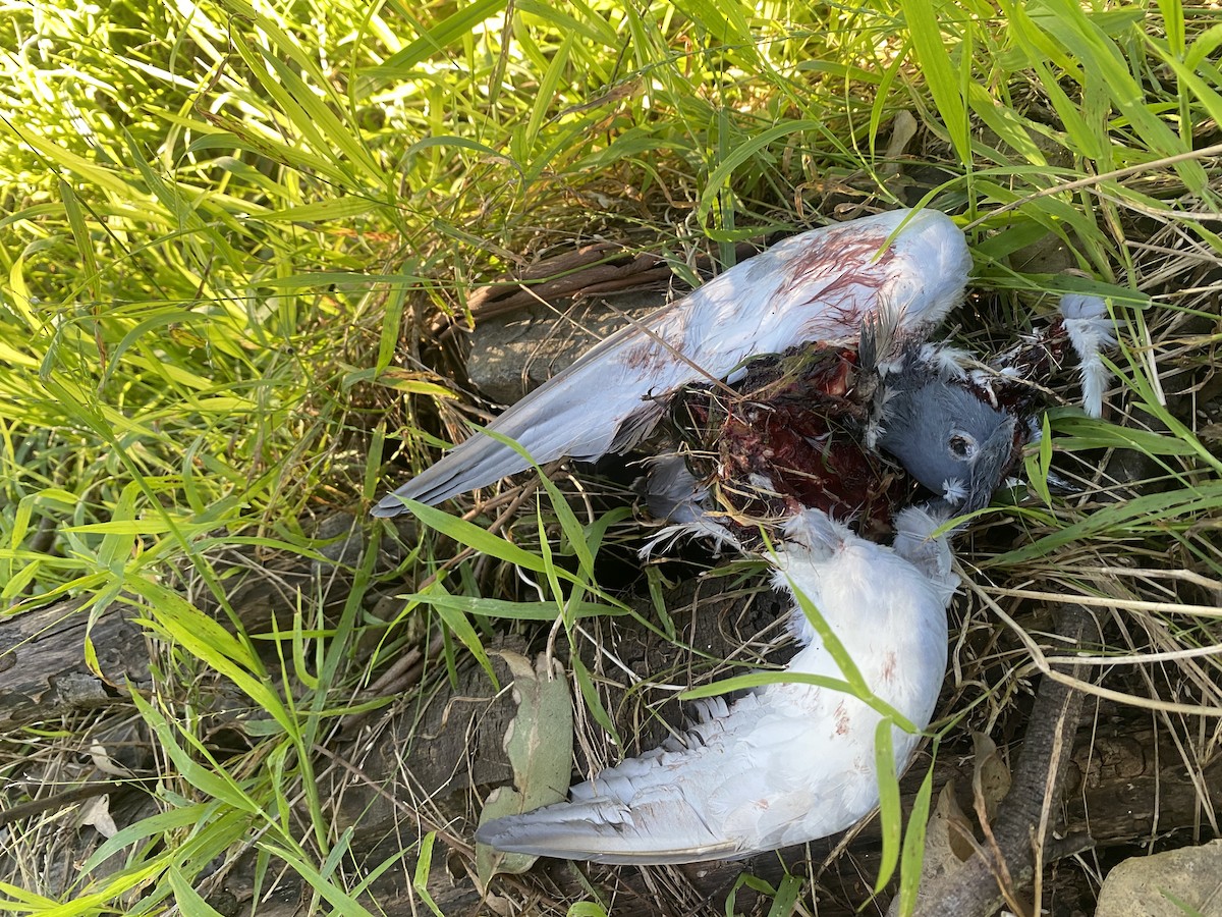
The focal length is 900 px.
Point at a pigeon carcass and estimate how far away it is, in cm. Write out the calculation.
Position in the image: (815, 554)
Opposite edges: (664, 862), (898, 212)
Size in the image = sqrt((898 - 664)^2 + (862 - 212)^2) = 691 px
True size ≈ 22.5 cm
Depth = focal length * true size / size in the image = 900 * 22.5 / 691 = 29.3 cm
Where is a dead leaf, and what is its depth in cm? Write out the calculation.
Position in the image: (530, 756)
Opposite edges: (485, 887), (554, 660)
Size in the image = sqrt((554 - 485)^2 + (887 - 660)^2) = 237 px
True size ≈ 8.6 cm
Depth = focal length * true size / size in the image = 900 * 8.6 / 237 = 32.7 cm
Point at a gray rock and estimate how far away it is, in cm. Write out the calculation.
Position in the image: (548, 340)
Opposite edges: (466, 372), (665, 293)
Size in the image = sqrt((665 - 466)^2 + (372 - 293)^2) = 214 px
True size ≈ 8.6 cm
Depth = focal length * true size / size in the image = 900 * 8.6 / 214 = 36.2 cm
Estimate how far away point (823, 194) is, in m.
0.35
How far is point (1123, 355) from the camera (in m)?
0.29
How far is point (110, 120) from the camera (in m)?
0.43
